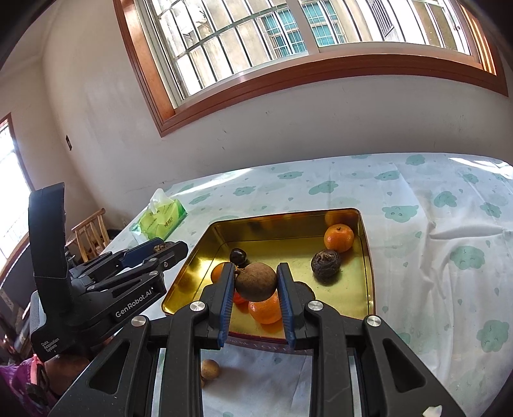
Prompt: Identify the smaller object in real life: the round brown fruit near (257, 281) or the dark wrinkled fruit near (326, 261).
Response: the round brown fruit

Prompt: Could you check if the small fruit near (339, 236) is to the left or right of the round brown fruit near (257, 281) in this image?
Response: right

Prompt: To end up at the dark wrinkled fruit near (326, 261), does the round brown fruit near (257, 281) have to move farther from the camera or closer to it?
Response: farther

